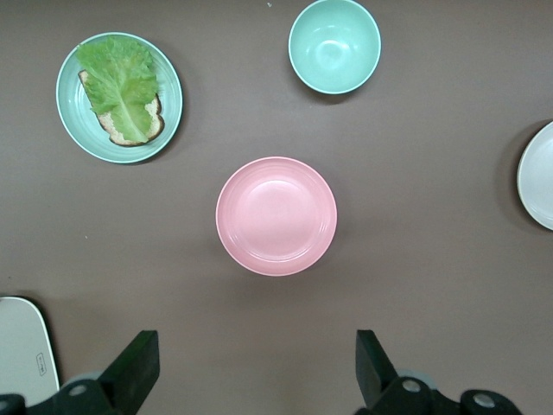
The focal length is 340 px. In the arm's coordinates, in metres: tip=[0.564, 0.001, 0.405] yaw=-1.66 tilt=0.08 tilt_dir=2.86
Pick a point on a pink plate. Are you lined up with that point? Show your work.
Pink plate: at (275, 215)
Where the gripper would land: (276, 208)
Gap right in the image ≈ -0.003 m
Gap up in the image ≈ -0.012 m
Image right, in the arm's axes = (cos(yaw), sin(yaw)) = (cos(-1.66), sin(-1.66)) = (-0.089, -0.996)
Image up, in the arm's axes = (-sin(yaw), cos(yaw)) = (0.996, -0.089)
Move = gap right × image right + gap up × image up = -0.003 × (-0.089, -0.996) + (-0.012) × (0.996, -0.089) = (-0.012, 0.004) m
Target = tip + move = (0.564, 0.001) + (-0.012, 0.004) = (0.552, 0.005) m
Length of the move = √((-0.012)² + 0.004²) = 0.013 m
Lined up (within 0.02 m)? 0.013 < 0.02, so yes
